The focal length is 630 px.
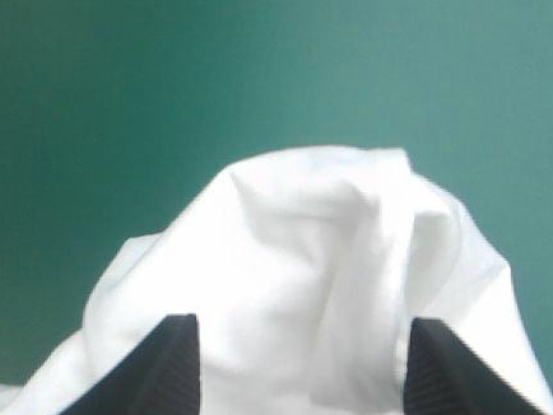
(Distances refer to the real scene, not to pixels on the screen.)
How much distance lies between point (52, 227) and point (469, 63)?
15.7cm

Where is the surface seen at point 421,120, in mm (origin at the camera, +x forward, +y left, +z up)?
(210, -49, 29)

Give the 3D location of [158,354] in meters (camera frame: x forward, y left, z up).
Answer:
(0.100, 0.018, -0.023)

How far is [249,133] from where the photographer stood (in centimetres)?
22.1

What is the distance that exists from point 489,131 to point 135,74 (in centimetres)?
12.6

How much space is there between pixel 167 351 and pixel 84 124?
151mm

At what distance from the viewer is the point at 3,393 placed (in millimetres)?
224

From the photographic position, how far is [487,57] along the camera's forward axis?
20.7 cm

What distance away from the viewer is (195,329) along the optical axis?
0.374 ft

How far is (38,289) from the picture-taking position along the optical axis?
0.759 feet

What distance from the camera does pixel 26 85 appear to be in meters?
0.238

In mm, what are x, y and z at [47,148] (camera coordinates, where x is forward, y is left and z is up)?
(235, 84, 22)

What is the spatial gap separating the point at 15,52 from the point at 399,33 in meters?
0.142

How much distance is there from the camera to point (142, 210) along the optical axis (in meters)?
0.226

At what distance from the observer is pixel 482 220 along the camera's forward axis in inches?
8.01

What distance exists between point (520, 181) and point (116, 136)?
141 millimetres

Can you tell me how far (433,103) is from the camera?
0.686 feet

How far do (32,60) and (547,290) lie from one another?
199 mm
